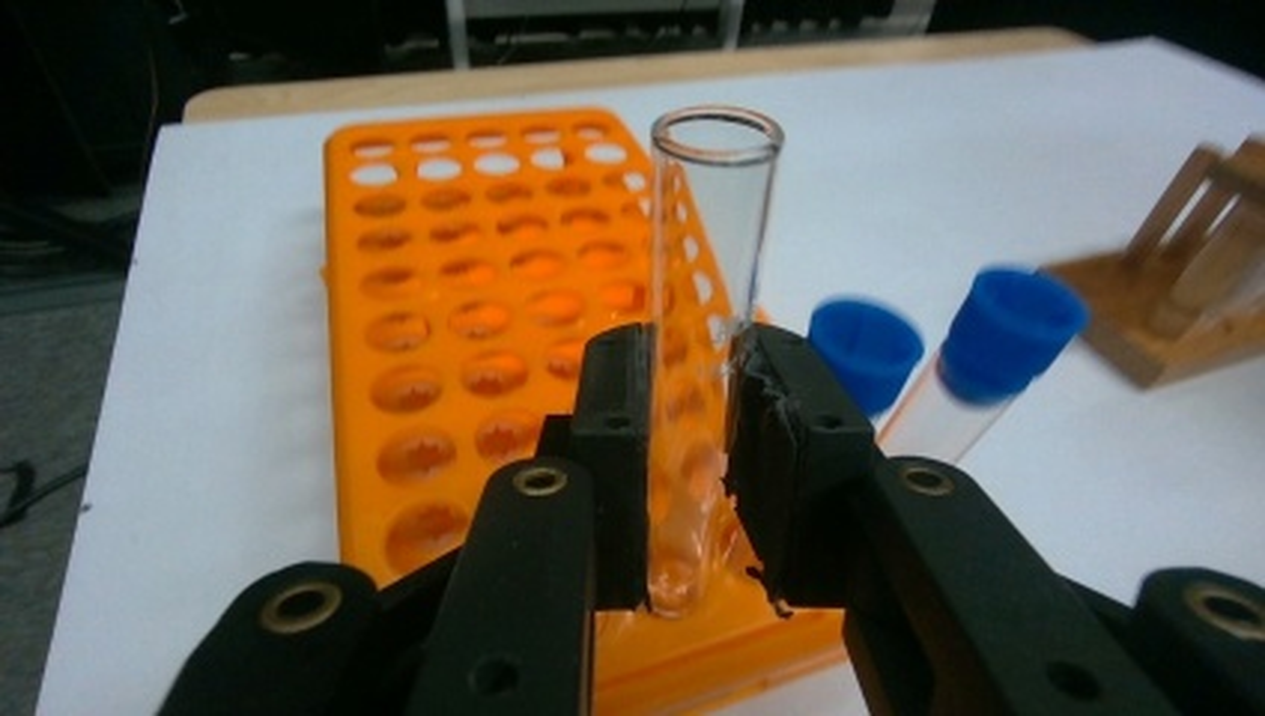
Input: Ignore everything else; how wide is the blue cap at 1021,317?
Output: 1.5cm
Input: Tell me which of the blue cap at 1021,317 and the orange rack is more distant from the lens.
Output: The orange rack
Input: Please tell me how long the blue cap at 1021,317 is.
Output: 2.2cm
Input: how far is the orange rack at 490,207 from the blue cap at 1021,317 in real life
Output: 18.1cm
